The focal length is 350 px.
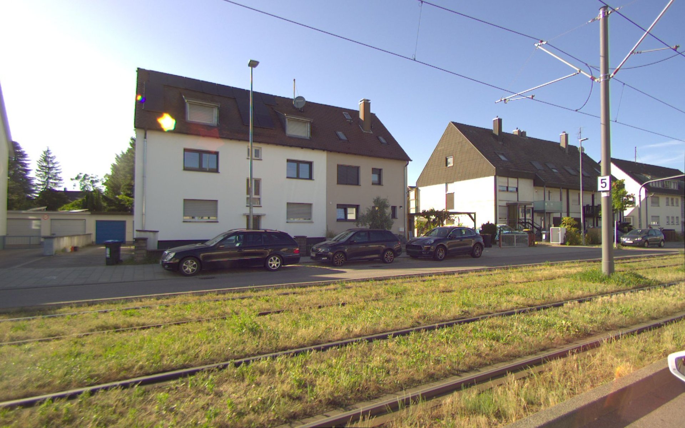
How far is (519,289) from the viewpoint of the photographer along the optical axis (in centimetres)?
745

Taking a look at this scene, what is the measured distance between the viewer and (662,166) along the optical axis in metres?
60.2

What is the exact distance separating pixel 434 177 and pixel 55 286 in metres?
36.6

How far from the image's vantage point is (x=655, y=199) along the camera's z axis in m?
49.9

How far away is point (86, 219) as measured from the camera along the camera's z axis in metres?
31.4

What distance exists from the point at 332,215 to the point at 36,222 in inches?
1021

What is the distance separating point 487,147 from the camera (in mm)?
36481

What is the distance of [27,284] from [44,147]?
8049cm

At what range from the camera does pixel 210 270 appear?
12.3 meters

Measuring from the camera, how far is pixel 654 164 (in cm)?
5954

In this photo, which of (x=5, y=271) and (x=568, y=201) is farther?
(x=568, y=201)

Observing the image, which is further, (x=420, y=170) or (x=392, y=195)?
(x=420, y=170)

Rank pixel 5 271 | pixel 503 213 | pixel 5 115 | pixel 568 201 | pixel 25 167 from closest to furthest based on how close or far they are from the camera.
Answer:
pixel 5 271 < pixel 5 115 < pixel 503 213 < pixel 568 201 < pixel 25 167

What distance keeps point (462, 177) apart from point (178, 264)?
3141 cm

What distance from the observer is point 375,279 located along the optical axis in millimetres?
9345

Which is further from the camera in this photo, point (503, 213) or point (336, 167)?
point (503, 213)

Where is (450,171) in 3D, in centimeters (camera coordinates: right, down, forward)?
(1142, -468, 3812)

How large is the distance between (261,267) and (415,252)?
7551mm

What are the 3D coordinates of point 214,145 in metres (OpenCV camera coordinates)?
(-7.84, -4.10, 21.11)

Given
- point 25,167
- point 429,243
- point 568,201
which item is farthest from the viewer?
point 25,167

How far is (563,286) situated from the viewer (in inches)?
310

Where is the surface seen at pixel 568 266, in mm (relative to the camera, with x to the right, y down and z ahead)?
(7229, 1565, 11349)

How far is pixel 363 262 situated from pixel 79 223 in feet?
97.4
